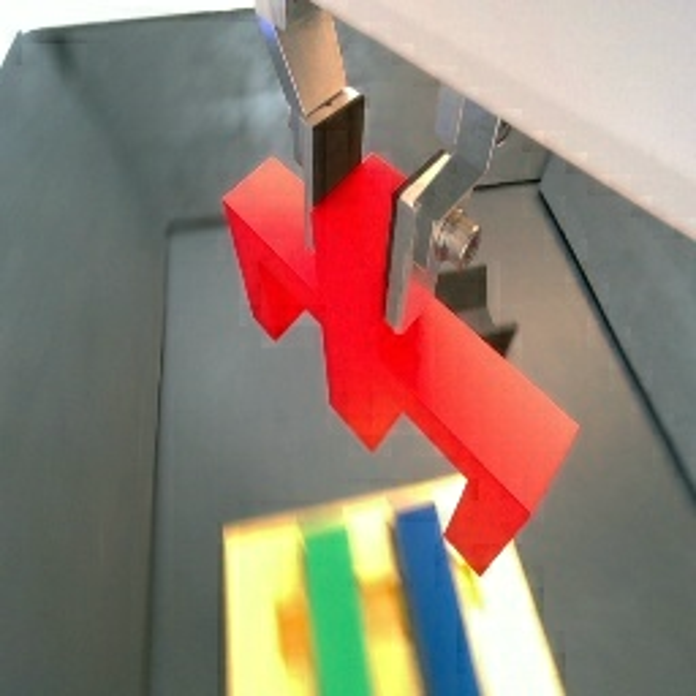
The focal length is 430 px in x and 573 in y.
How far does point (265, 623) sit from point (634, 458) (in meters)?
0.395

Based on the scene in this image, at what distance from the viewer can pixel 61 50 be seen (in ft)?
1.739

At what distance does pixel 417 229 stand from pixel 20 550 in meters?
0.343

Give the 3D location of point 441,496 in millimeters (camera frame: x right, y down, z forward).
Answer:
(88, 94, 366)

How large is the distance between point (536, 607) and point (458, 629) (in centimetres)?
12.8

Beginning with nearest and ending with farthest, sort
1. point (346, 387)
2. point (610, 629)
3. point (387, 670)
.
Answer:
point (346, 387), point (387, 670), point (610, 629)

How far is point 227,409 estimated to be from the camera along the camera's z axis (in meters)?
0.460

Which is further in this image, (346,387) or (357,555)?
(357,555)

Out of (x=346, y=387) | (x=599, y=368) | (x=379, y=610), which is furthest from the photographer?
(x=599, y=368)

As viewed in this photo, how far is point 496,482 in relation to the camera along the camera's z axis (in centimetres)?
14.6

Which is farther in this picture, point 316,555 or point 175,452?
point 175,452

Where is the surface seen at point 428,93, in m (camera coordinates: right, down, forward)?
(0.128, -0.280, 0.614)

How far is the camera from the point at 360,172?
6.17 inches

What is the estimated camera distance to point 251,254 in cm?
21.4

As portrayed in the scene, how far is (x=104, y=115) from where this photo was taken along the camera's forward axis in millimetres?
548

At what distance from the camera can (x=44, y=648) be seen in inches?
11.71

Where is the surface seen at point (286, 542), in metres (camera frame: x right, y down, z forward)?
(-0.043, 0.117, 0.345)

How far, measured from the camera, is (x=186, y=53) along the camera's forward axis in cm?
55.5

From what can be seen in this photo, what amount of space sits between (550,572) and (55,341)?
48.3cm

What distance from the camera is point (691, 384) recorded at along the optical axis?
1.564ft

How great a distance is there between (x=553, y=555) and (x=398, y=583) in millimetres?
170

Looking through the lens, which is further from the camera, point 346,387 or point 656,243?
point 656,243

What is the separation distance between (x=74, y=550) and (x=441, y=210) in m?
0.356
